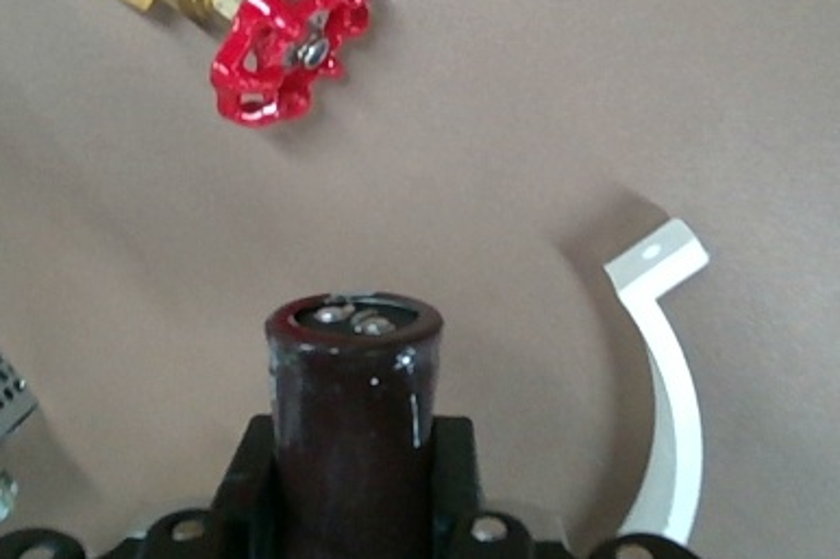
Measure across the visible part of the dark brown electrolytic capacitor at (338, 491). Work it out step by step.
Physical size ≈ 2.4 cm
Opposite edges: (283, 491), (429, 491)
Size in the image = 429 - 283 = 146 px
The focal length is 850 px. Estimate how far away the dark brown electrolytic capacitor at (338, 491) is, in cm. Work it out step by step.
Depth = focal length × physical size / size in the image = 850 × 2.4 / 146 = 14.0 cm
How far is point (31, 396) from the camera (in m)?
0.256
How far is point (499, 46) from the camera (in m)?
0.236
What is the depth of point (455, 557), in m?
0.112
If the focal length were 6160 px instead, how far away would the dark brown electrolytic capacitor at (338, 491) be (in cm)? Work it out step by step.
Depth = focal length × physical size / size in the image = 6160 × 2.4 / 146 = 101.3 cm
